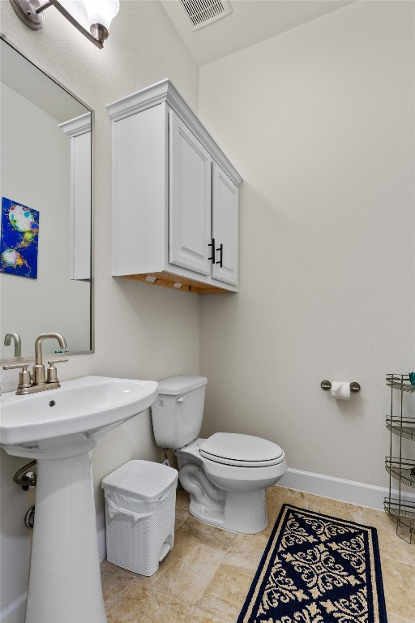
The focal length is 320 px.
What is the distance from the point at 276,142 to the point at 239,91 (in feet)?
1.59

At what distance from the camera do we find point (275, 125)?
2121 mm

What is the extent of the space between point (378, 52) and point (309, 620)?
2745 millimetres

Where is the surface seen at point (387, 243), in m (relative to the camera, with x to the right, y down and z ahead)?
(1.01, -0.38, 1.82)

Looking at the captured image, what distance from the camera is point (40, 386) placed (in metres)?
1.06

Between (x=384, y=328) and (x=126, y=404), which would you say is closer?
(x=126, y=404)

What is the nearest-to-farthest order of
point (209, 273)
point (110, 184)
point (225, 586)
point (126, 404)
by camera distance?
point (126, 404) → point (225, 586) → point (110, 184) → point (209, 273)

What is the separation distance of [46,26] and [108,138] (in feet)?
1.37

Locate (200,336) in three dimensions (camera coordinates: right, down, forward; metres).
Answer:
(-0.05, 0.18, 2.34)

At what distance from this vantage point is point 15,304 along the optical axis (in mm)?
1089

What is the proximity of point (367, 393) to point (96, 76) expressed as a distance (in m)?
2.11

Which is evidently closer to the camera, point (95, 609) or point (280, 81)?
point (95, 609)

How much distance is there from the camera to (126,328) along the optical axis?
1.59 metres

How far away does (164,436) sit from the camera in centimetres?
175

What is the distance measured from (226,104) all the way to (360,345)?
72.8 inches

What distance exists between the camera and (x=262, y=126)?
7.08 ft

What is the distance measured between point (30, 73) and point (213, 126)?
56.2 inches

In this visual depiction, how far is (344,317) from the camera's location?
192 cm

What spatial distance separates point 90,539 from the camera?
3.34 feet

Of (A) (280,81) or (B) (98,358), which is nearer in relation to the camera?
(B) (98,358)

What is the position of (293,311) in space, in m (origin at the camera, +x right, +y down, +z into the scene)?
(0.54, 0.00, 2.05)

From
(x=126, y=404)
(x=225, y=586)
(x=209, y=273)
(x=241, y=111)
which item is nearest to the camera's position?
(x=126, y=404)

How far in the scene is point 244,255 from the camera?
86.7 inches
